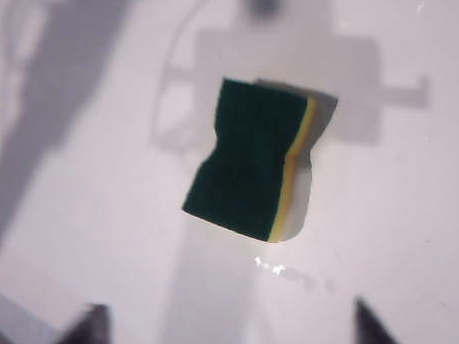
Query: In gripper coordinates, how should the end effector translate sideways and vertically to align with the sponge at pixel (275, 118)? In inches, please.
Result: right by 0.2, down by 3.0
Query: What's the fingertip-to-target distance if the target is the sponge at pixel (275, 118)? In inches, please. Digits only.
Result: 8.6
